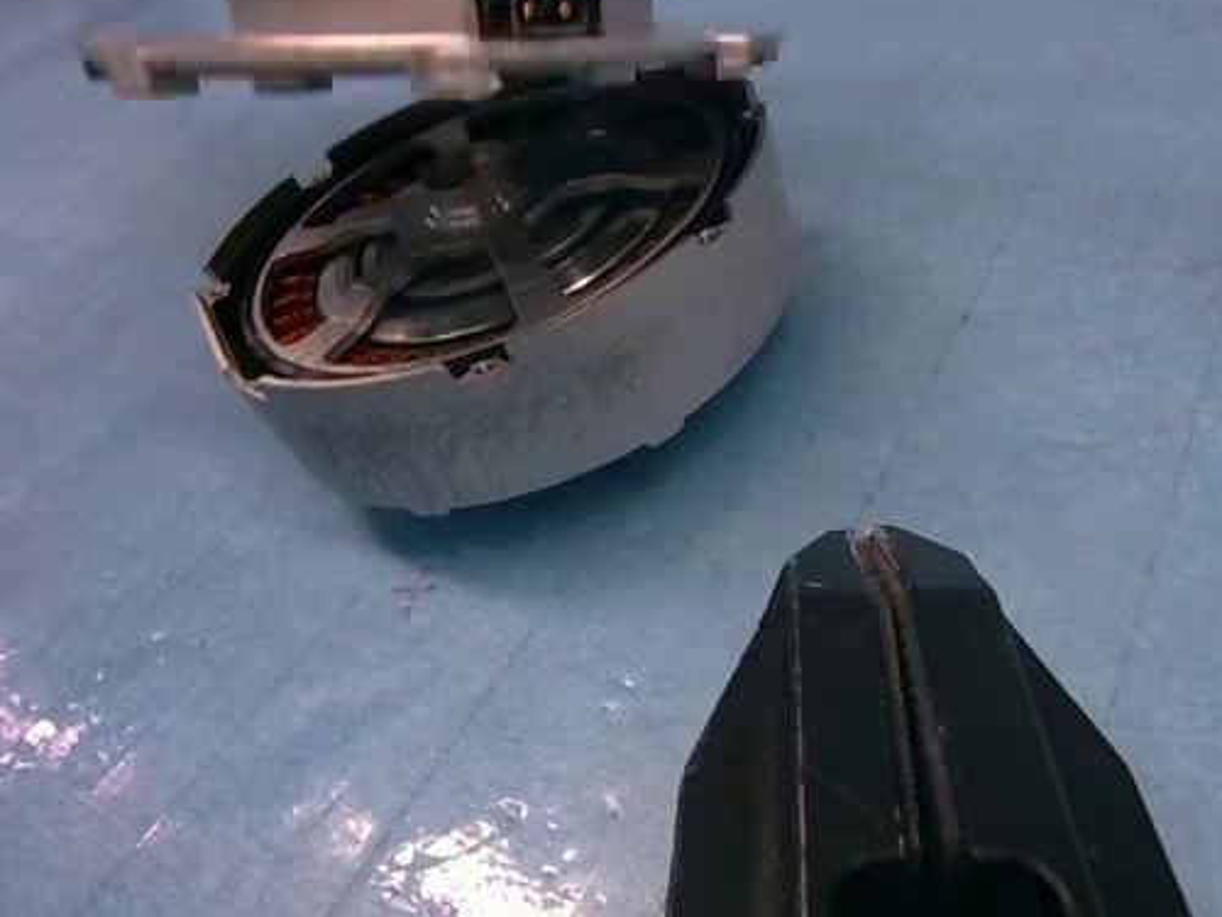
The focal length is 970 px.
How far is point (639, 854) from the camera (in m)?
0.111
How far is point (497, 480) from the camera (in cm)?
13.3
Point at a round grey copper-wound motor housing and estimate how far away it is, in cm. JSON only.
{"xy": [575, 355], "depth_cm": 12.6}
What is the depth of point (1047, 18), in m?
0.228
